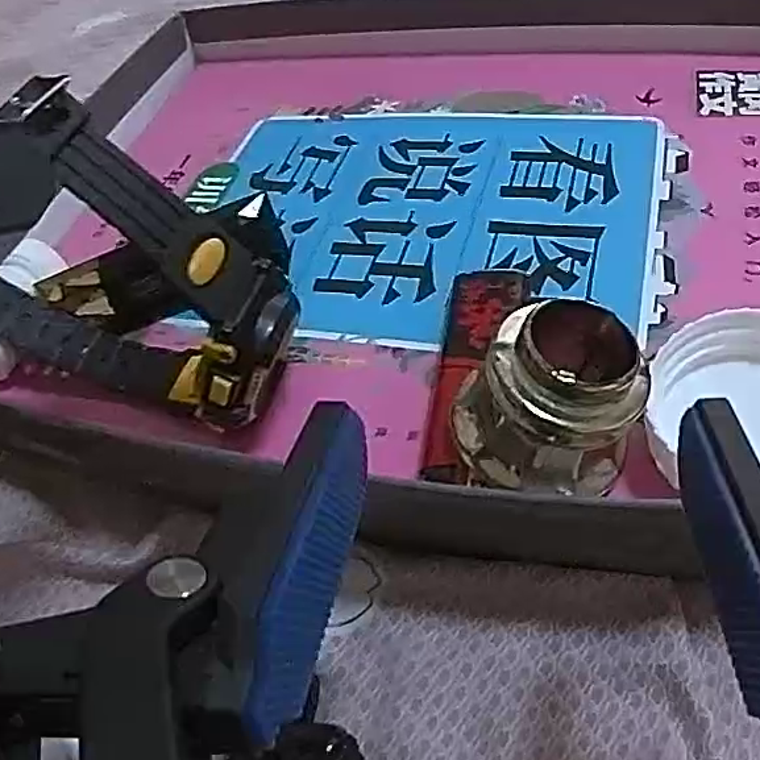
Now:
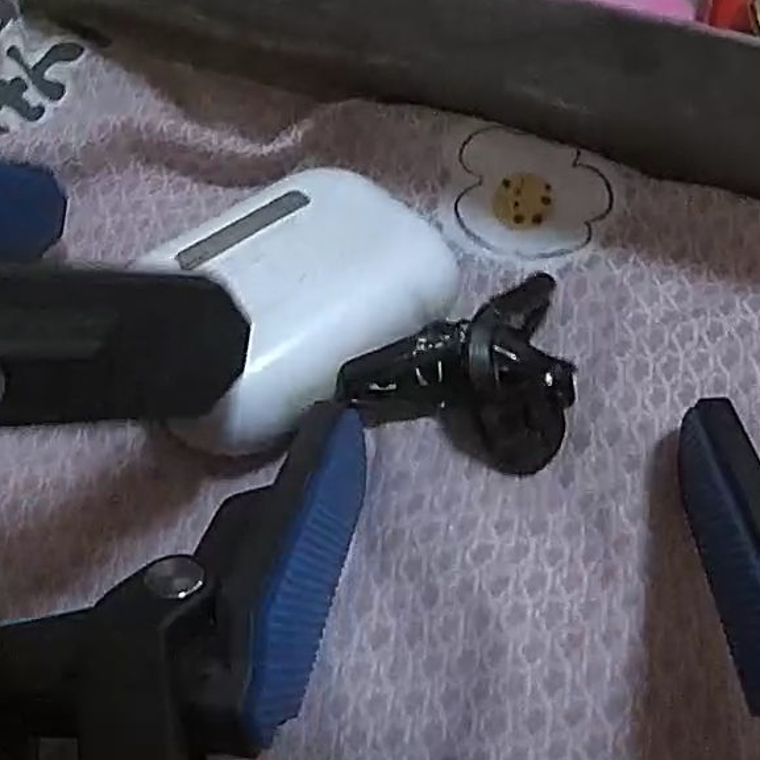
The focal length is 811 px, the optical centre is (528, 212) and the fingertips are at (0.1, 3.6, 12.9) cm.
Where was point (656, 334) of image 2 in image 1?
[423, 678]
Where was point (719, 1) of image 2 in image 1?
[440, 399]
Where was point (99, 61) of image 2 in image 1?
out of view
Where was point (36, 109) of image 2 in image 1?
out of view
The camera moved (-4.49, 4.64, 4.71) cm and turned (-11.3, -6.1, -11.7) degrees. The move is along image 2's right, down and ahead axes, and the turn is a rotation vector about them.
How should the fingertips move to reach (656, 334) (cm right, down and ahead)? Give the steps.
Match in image 1: (423, 678)
Lens distortion: too large to triangulate
Depth ≈ 13.6 cm
Right of the camera = (x - centre x) * depth / focal length = (656 - 528) * 13.6 / 811 = 2.1 cm
Down from the camera = (y - centre y) * depth / focal length = (334 - 212) * 13.6 / 811 = 2.0 cm
Offset = (right, down, depth) - fingertips = (2.1, 2.0, 13.6) - (0.1, 3.6, 12.9) = (2.0, -1.6, 0.7) cm
Between the fingers? maybe
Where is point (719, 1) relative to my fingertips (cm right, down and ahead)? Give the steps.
Match in image 1: (440, 399)
Lens distortion: small
Corrected for the turn = (440, 399) rotated by (11.3, 6.1, 11.7) degrees = (509, 224)
Parallax in y = 224 - 1 = 223 px
Pixels from centre = 224 - 212 = 12 px
Depth = (focal length * move down - pixels from centre * move ahead) / parallax = (811 * 4.64 - 12 * 4.71) / 223 = (3763.04 - 56.52) / 223 = 3706.52 / 223 = 16.6 cm
Right of the camera ≈ 4.1 cm
Down from the camera ≈ -4.5 cm
Offset = (right, down, depth) - fingertips = (4.1, -4.5, 16.6) - (0.1, 3.6, 12.9) = (4.0, -8.1, 3.7) cm
Between the fingers? no
